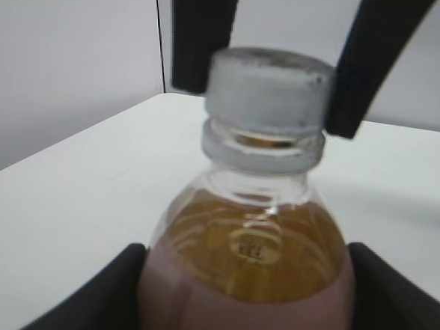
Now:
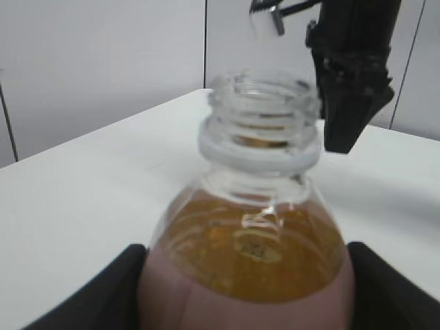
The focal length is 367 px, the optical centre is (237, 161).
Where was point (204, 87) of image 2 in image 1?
[164, 91]
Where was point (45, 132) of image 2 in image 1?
out of view
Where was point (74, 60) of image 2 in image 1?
[23, 74]
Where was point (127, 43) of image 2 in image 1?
[78, 53]
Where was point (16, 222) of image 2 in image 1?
out of view
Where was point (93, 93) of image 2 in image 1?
[47, 107]
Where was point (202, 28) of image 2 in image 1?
[156, 32]
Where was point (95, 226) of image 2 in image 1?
[55, 244]
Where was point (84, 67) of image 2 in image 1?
[34, 81]
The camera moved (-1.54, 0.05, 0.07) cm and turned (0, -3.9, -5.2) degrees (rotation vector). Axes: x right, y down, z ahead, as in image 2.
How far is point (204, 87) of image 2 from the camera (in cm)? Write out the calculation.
Same point in image 1: (164, 91)
Lens distortion: small
With the camera's turn undone = (164, 91) rotated by (0, 3.9, 5.2) degrees = (196, 87)
Disparity in x = 196 - 204 = -8 px, too small to triangulate
Depth ~ 80.3 cm
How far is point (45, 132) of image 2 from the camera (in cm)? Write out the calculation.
Same point in image 1: out of view, so can't triangulate
Depth ~ 55.4 cm
